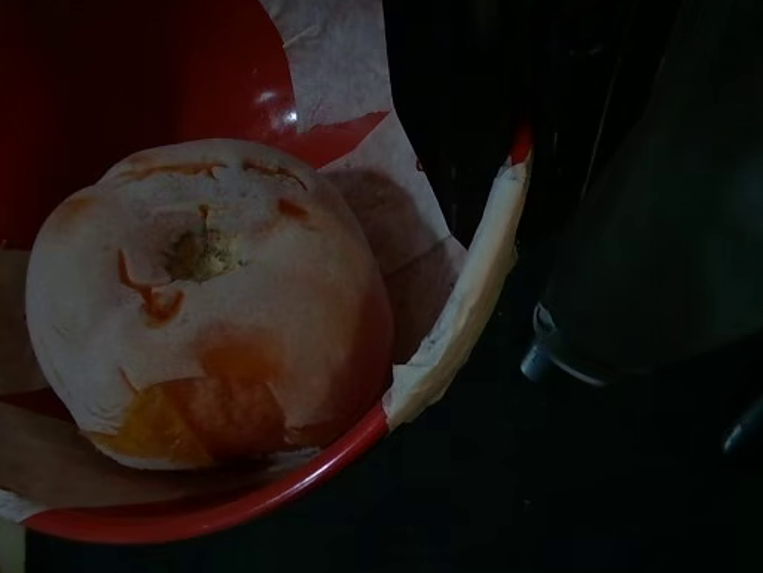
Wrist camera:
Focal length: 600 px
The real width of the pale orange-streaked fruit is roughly 2.4 in.
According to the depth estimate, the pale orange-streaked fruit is 3.7 in from the camera.
